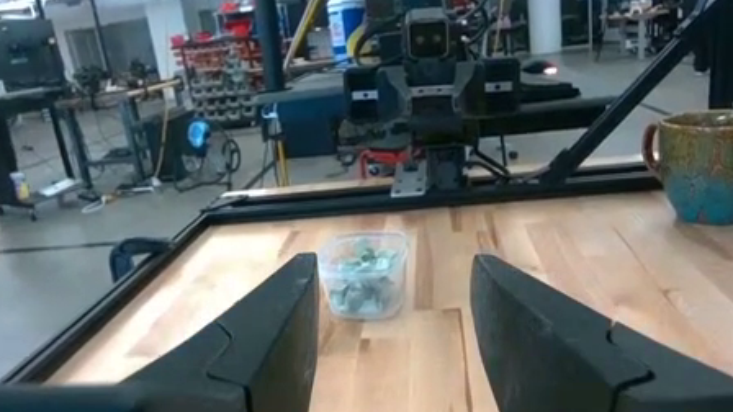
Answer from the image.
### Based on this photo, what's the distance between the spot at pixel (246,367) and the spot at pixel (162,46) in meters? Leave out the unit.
4.935

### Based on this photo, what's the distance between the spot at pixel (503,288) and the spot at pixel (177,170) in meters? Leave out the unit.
3.884

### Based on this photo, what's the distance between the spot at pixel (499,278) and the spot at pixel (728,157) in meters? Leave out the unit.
0.547

